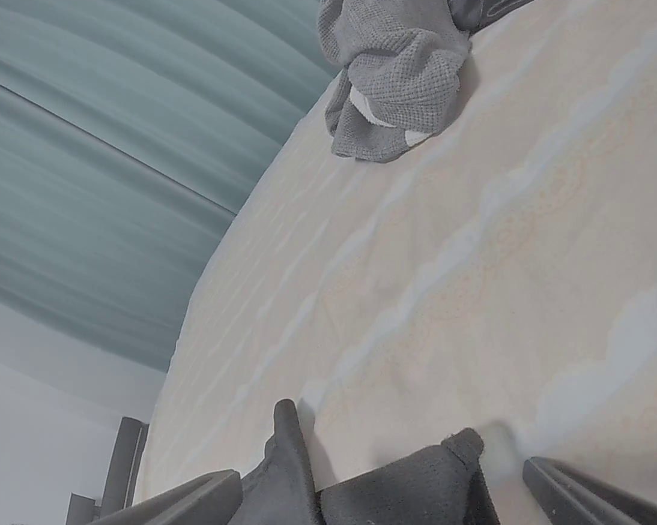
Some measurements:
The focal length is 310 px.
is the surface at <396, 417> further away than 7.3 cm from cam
yes
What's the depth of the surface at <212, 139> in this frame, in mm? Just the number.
1370
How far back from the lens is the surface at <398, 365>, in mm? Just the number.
121
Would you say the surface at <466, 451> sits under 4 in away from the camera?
yes
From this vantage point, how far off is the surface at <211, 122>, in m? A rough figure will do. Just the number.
1.33
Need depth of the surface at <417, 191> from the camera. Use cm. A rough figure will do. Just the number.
18
